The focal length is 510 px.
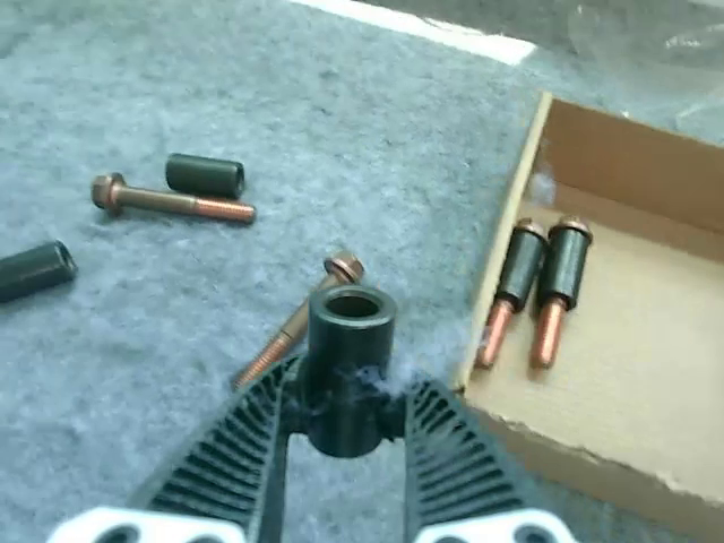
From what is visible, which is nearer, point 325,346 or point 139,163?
point 325,346

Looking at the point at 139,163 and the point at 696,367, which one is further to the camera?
the point at 139,163

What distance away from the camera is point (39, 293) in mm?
224

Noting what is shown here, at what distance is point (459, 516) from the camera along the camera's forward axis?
0.266 feet

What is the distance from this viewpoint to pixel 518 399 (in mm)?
213

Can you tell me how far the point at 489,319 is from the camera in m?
0.22

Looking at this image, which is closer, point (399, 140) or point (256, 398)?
point (256, 398)

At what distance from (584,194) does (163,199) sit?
8.44 inches

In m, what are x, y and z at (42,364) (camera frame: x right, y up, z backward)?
(-0.136, -0.038, -0.208)

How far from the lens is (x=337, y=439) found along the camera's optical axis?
11.1cm

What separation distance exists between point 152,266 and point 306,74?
152mm

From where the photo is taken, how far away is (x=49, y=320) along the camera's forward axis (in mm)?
218

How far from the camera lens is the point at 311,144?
28.1 cm

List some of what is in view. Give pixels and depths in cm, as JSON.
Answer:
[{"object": "black sleeve", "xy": [352, 362], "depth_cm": 10.7}, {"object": "cardboard box", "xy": [634, 170], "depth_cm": 25.3}]

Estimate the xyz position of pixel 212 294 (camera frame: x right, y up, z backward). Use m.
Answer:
(-0.073, -0.010, -0.230)

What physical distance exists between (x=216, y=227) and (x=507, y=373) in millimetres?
152

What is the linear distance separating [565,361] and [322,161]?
158 mm

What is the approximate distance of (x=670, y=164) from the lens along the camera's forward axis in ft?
0.80
